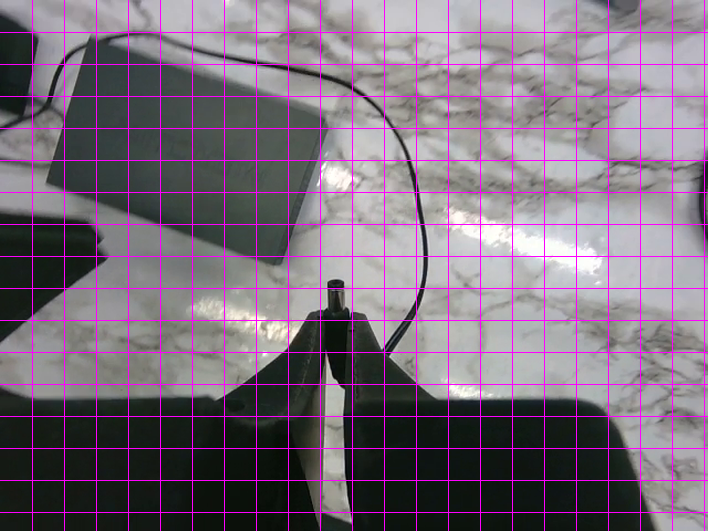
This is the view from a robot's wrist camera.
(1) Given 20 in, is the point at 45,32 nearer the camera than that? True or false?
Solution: true
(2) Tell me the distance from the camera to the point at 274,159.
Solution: The camera is 10.7 in from the point at 274,159.
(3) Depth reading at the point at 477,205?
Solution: Roughly 11.5 in from the viewpoint.
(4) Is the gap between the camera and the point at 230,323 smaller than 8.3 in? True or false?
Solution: false
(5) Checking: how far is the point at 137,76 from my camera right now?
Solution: The depth is 10.6 in.
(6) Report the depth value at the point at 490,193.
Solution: 11.5 in or so.
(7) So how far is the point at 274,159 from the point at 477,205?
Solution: approx 5.4 in
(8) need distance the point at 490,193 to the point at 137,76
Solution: Best guess: 9.4 in.
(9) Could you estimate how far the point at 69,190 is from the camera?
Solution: About 10.9 in from the camera.
